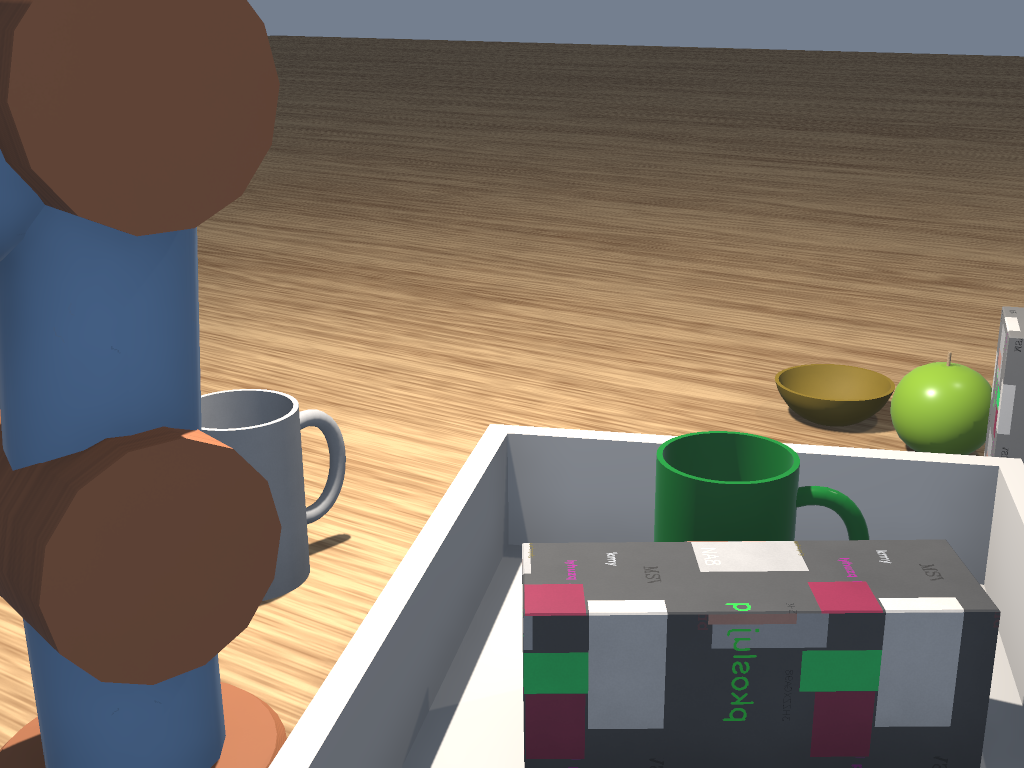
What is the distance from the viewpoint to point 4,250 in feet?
1.321

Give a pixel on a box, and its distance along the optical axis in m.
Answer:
[754, 655], 0.515 m

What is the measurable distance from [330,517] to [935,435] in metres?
0.415

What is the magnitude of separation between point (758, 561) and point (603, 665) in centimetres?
8.9

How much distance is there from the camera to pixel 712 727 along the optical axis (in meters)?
0.527

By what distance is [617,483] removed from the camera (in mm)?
719

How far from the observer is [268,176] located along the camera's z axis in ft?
6.889

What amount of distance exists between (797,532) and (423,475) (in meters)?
0.272

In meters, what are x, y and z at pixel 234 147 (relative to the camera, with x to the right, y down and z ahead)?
(-0.092, -0.079, 0.410)

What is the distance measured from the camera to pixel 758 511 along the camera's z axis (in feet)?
1.944

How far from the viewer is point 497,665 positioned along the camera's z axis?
61.7 cm

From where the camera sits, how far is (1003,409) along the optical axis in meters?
0.748

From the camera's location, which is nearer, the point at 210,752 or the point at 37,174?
the point at 37,174

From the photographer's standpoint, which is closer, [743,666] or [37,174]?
[37,174]

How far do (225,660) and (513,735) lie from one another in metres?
0.163

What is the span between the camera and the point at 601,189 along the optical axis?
1.947 meters

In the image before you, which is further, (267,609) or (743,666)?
(267,609)

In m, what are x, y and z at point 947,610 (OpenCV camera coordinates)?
(0.180, 0.094, 0.509)
